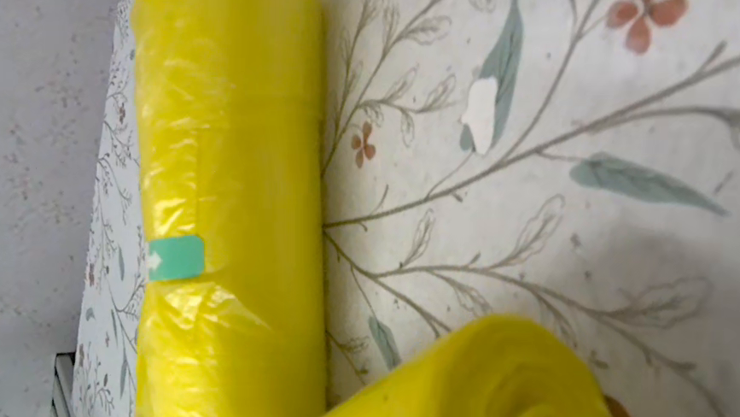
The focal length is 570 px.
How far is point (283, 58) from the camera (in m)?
0.160
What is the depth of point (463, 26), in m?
0.139
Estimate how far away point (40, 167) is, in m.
0.489
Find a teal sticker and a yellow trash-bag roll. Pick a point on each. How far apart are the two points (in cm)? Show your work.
Teal sticker: pixel (175, 253), depth ~ 14.9 cm
Yellow trash-bag roll: pixel (226, 11), depth ~ 15.1 cm
Offset in the image plane ~ 6.1 cm
Depth offset = 15.1 - 14.9 = 0.2 cm
Total distance = sqrt(offset in the image plane**2 + depth offset**2) = sqrt(6.1**2 + 0.2**2) = 6.1 cm
